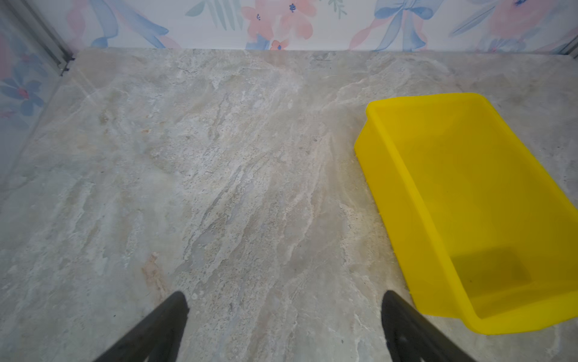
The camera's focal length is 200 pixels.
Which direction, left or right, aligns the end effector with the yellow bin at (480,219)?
right
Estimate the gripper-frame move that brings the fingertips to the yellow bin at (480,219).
Right by 26.6 centimeters; down by 7.3 centimeters; forward by 15.9 centimeters.
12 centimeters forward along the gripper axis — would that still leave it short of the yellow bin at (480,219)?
Yes.
